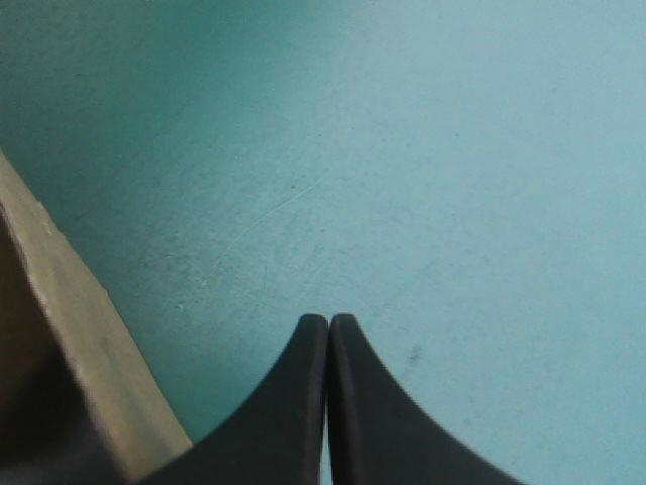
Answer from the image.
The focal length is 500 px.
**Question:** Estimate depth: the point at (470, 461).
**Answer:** about 6.5 cm

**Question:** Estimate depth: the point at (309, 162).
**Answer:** about 29.9 cm

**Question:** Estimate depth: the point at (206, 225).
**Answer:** about 27.5 cm

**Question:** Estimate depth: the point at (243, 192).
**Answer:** about 28.5 cm

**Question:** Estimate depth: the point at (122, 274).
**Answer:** about 25.9 cm

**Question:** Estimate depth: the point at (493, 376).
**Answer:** about 29.0 cm

